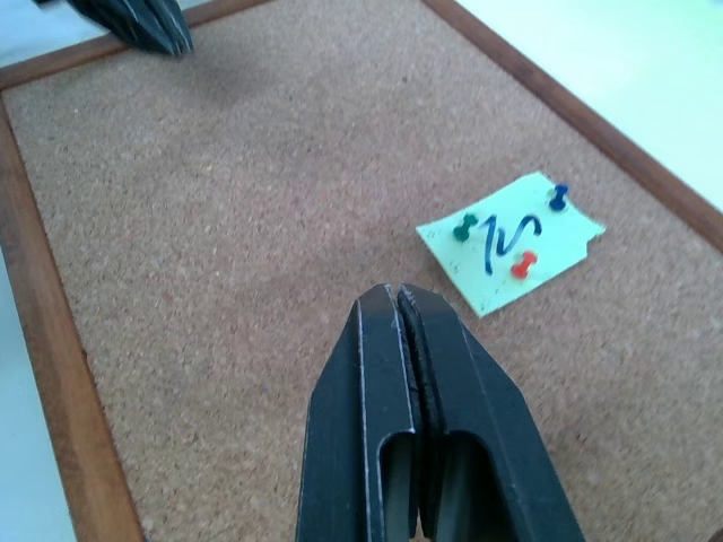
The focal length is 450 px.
As the crow flies, the surface at (264, 199) to the surface at (249, 252) is 3.1 cm.
The surface at (440, 75) and the surface at (673, 251) are 15.6 cm apart.
The distance between the lens and the surface at (264, 199) is 21.7 cm.
distance from the surface at (507, 382) to the surface at (711, 398) is roughly 15.6 cm
Along the camera's viewing axis, the surface at (711, 398) is 16.9 cm out.
Of the surface at (673, 251) and the surface at (190, 523), the lower depth value goes to the surface at (190, 523).
Of the surface at (249, 252) and the surface at (507, 382), the camera is farther from the surface at (249, 252).
